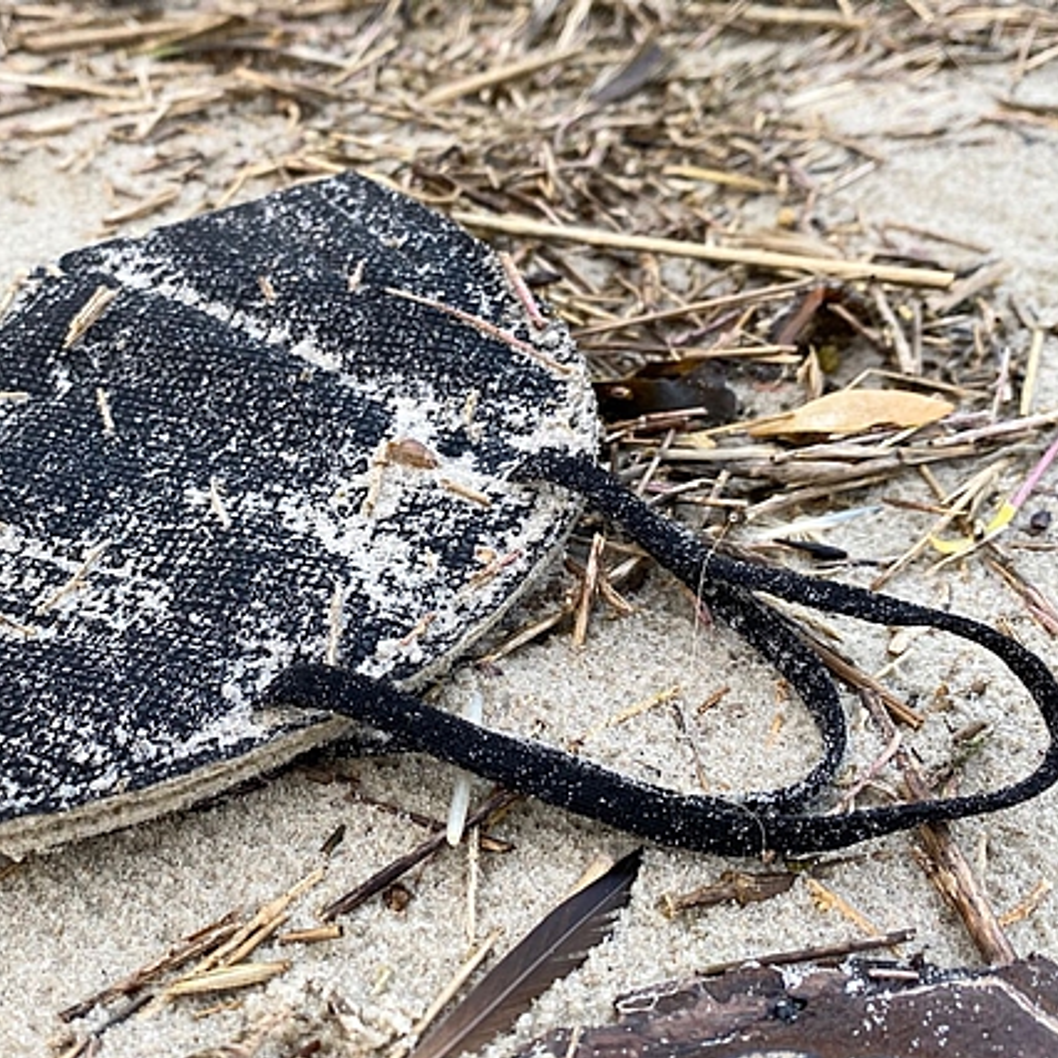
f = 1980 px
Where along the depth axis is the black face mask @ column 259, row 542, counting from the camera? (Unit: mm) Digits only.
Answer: 281
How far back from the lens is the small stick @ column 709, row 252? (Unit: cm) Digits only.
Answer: 35.8
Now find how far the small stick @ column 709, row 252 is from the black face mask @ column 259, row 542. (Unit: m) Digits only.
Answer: 0.122
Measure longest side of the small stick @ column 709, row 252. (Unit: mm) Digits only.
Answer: 89
